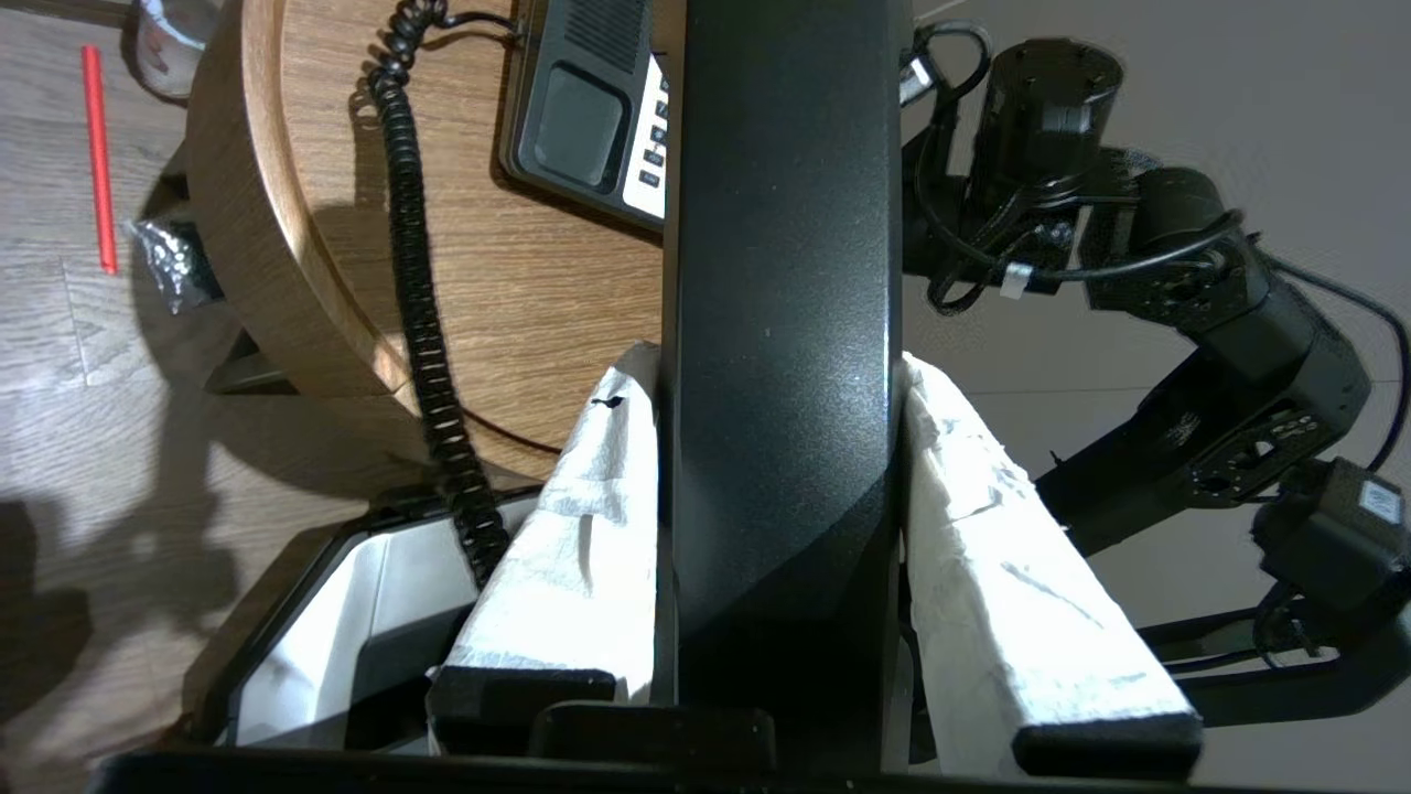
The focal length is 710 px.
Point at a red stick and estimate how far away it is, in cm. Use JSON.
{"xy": [99, 153], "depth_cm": 74.6}
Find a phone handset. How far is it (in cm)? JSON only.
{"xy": [783, 331], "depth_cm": 11.9}
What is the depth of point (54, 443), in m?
0.715
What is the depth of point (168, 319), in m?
0.782
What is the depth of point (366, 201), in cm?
34.6
